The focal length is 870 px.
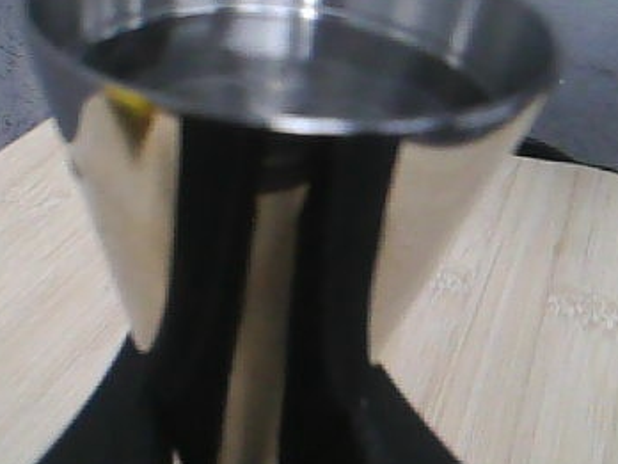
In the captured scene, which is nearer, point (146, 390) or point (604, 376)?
point (146, 390)

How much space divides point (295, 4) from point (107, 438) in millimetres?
54

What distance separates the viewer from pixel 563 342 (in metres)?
0.242

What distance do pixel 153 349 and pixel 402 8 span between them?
0.161 feet

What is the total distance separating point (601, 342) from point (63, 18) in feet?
0.638

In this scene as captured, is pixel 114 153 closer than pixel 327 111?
Yes

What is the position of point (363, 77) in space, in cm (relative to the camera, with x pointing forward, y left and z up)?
(10.0, -0.6, 1.8)

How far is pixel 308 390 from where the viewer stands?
8.0 cm

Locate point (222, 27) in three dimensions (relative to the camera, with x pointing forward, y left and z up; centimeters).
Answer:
(10.1, 1.0, 2.4)

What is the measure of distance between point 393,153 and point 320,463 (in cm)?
3.7

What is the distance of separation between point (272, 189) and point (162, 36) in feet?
0.148

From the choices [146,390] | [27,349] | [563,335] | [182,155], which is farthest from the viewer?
[563,335]

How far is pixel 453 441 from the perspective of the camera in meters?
0.209

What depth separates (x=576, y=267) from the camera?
0.271 metres

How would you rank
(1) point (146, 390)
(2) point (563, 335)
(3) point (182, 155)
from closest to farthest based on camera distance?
(3) point (182, 155), (1) point (146, 390), (2) point (563, 335)

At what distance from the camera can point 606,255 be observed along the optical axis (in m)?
0.278

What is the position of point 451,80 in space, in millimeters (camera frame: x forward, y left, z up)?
(97, -16, 17)

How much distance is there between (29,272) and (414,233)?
192 mm

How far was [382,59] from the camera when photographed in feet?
0.331

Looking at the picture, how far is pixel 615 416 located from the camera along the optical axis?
0.728ft

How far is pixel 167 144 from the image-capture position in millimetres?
60

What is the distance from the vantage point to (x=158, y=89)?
0.096 metres

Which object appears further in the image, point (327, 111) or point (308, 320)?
point (327, 111)
